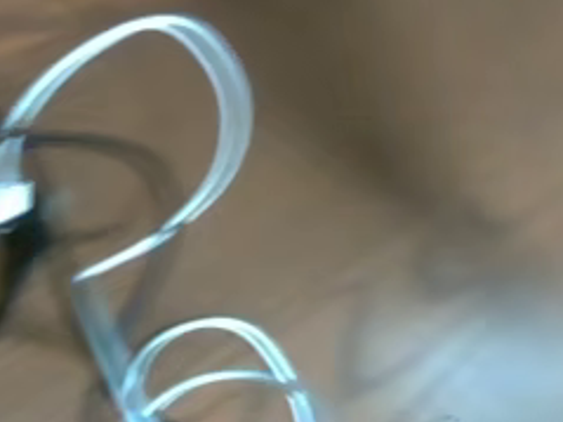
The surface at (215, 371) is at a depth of 13.4 in.
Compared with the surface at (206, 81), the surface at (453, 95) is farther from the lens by 6.4 in.
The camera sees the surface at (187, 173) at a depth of 13.9 in.
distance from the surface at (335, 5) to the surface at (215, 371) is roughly 9.3 in
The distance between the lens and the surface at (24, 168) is 11.5 in.
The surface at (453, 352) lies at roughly 18.6 in from the camera.
